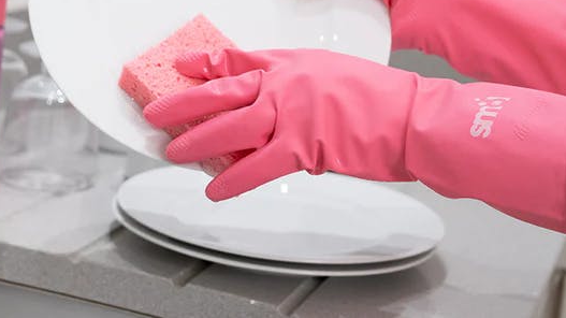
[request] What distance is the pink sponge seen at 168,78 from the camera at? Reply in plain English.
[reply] I'd estimate 1.33 meters.
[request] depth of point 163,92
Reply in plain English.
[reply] The camera is 1.32 meters from point 163,92.
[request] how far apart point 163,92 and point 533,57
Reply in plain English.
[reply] Looks like 0.35 meters.
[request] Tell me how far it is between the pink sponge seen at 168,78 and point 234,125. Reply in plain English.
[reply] ~0.08 meters
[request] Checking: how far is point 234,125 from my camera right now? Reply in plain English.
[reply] I'd estimate 1.28 meters.
